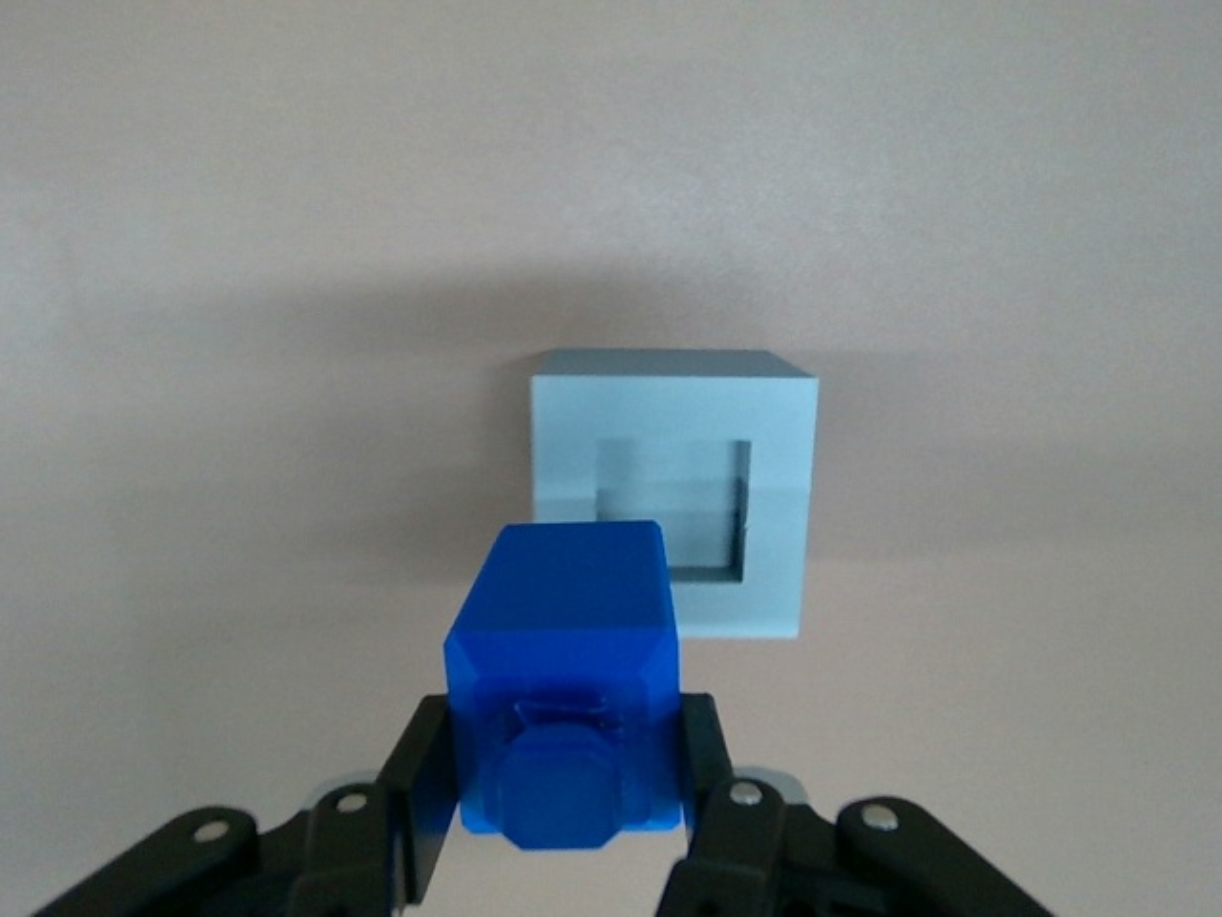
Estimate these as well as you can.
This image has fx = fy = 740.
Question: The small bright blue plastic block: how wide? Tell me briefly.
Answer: Around 4.4 cm across.

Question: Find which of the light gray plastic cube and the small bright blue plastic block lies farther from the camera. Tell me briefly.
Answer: The light gray plastic cube, by depth.

